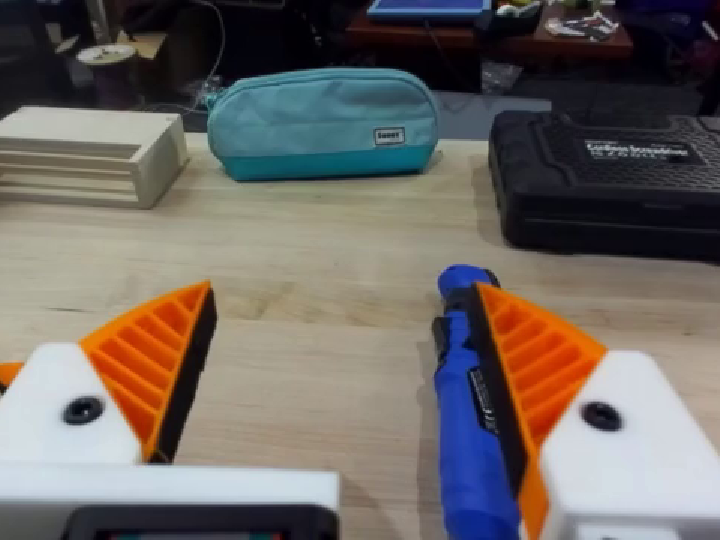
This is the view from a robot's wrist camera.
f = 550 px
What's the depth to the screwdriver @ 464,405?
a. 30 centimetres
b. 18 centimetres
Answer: a
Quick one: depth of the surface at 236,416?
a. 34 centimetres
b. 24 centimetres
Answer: a
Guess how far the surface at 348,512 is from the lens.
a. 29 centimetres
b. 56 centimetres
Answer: a
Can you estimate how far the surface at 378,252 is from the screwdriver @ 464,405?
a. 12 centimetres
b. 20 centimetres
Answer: b
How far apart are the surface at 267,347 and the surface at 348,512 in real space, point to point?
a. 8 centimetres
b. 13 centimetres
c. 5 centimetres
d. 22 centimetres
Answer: b
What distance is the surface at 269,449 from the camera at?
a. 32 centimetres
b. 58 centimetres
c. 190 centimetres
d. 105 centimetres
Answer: a
